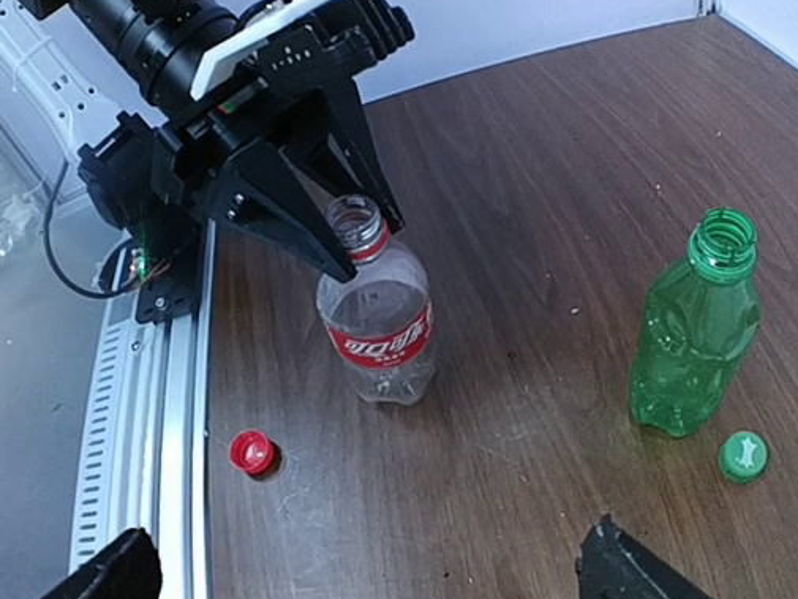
Only counting the approach direction, the bottle seen at (703, 312) is forward of the fingertip plane by 118 millimeters.
The straight-line distance between the gripper tips and the red cap seen at (253, 454) is 280 millimeters.
The approach-axis offset between the TCP and the small green cap seen at (745, 451) is 126 millimeters.
I need to move sideways to line up with the small green cap seen at (745, 451), and the move is 225 millimeters to the right.
The arm's lateral step to align the jaws with the bottle seen at (703, 312) is 149 millimeters to the right.
